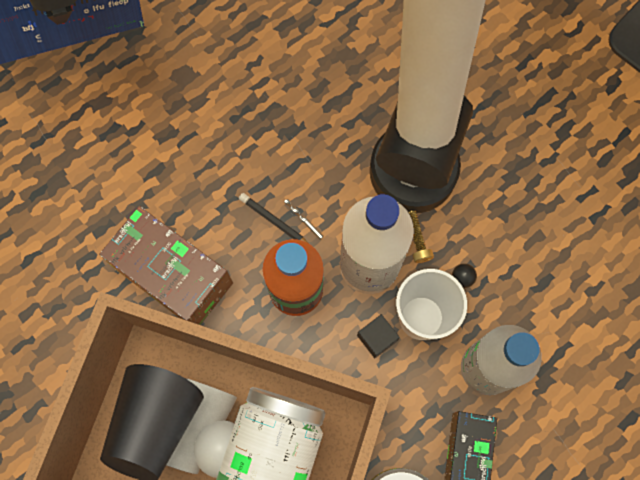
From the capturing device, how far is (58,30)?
88.8 cm

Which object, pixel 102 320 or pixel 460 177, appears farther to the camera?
pixel 460 177

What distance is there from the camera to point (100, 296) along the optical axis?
79.8 centimetres

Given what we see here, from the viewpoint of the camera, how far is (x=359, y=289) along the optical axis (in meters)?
0.908

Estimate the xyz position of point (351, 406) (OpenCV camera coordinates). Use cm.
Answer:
(3.4, 18.2, 88.5)

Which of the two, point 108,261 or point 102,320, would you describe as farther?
point 108,261

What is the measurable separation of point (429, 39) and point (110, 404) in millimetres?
531

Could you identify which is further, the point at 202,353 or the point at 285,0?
the point at 285,0

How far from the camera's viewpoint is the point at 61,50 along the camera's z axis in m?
1.001

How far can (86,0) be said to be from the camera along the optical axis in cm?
86.9

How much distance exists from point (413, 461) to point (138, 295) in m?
0.356

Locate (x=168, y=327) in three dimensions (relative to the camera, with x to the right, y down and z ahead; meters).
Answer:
(-0.149, 0.086, 0.797)

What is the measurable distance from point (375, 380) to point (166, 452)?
25.9 cm

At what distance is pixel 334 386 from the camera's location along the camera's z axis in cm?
81.0

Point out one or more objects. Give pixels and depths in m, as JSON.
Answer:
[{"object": "cup", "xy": [431, 304], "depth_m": 0.913}, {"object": "bottle", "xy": [501, 360], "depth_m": 0.763}]

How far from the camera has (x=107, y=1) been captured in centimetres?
88.1

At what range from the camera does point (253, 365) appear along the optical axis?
35.22 inches

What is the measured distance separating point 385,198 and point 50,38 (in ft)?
1.419
